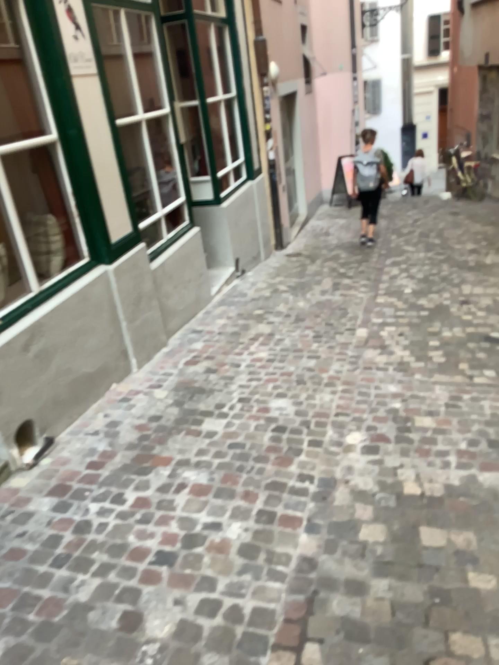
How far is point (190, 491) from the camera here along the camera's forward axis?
246 centimetres

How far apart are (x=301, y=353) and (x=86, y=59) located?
2.33 meters

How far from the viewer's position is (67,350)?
3.04 m

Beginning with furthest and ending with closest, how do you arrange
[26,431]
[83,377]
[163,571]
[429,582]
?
[83,377] > [26,431] > [163,571] > [429,582]

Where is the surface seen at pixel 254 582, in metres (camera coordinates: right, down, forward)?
(0.02, 0.91, 1.94)

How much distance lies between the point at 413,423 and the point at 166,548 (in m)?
1.45

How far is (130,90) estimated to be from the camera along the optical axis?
407 centimetres

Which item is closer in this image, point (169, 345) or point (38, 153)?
point (38, 153)

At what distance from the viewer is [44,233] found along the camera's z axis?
9.98ft

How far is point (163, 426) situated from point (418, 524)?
1.47 m

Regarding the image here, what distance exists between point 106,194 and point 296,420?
1.84m

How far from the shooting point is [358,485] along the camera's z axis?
7.95 ft

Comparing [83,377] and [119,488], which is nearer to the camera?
[119,488]

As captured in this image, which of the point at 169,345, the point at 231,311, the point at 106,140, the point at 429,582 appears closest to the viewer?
the point at 429,582

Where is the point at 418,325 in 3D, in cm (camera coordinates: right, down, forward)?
(133, 0, 428)

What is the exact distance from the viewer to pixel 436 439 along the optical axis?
272 centimetres

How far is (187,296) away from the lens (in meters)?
4.80

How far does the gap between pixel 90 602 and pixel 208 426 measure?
124 centimetres

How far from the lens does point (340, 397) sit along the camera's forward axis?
10.6 feet

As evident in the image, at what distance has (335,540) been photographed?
211cm

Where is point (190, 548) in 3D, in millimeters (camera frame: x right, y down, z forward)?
(-226, 860, 2115)

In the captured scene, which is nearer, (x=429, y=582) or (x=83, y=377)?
(x=429, y=582)

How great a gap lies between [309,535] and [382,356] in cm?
186
